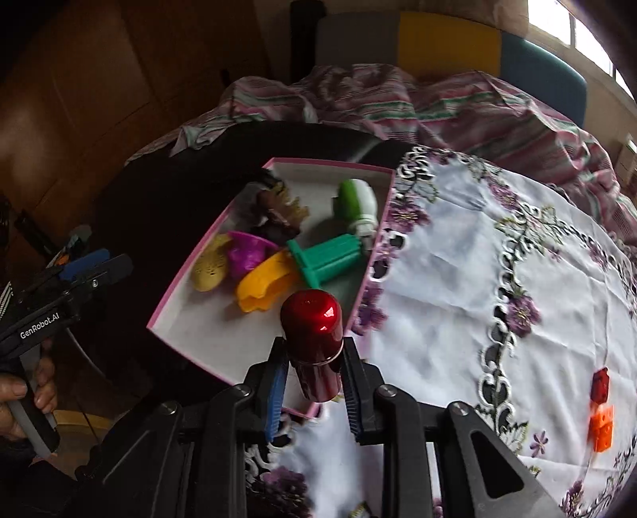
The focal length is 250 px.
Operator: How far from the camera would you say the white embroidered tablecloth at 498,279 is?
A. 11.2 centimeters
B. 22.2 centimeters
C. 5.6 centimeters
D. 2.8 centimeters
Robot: B
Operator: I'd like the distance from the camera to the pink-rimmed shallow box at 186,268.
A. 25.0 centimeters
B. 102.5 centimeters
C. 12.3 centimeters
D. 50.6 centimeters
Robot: A
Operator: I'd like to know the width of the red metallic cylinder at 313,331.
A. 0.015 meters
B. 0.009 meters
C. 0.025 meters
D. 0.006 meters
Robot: C
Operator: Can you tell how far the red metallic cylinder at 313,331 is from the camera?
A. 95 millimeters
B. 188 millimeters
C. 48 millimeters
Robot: A
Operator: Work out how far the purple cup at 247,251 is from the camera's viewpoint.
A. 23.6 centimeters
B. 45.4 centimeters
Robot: A
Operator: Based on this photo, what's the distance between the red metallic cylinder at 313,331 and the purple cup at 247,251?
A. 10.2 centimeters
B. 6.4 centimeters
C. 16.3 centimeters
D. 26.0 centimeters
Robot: C
